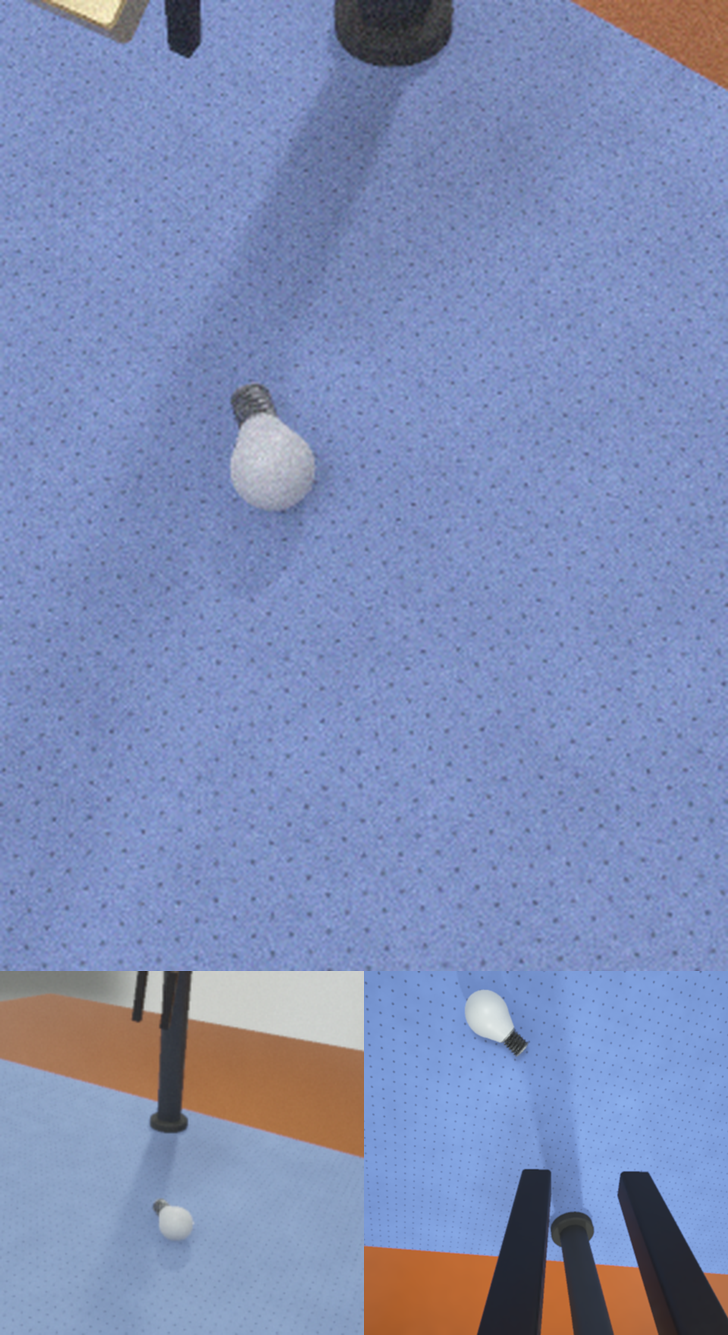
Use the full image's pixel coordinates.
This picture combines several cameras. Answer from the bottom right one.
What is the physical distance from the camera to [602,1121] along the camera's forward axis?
1.460ft

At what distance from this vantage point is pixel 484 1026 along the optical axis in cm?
31.7

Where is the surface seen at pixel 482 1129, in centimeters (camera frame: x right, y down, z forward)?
(-10.2, -3.8, 43.6)

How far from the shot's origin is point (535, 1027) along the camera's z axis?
0.365 meters

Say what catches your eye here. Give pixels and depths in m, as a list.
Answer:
- bulb (493, 1020): 0.313 m

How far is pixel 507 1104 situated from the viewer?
41.8 centimetres

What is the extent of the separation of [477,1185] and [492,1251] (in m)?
0.180

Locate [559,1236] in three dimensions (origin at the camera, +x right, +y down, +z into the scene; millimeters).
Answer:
(27, 171, 549)

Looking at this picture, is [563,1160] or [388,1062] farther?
[563,1160]

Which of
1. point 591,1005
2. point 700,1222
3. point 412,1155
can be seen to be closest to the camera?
point 591,1005

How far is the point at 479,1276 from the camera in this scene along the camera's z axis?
1.750 meters

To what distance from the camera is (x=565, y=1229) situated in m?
0.534

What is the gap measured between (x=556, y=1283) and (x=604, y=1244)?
1.438m

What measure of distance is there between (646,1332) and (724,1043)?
2715 mm

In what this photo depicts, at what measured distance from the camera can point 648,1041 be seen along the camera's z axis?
0.384m

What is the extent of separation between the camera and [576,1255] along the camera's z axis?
18.50 inches

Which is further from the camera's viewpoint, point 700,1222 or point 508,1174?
point 700,1222

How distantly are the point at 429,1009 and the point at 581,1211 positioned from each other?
422 mm
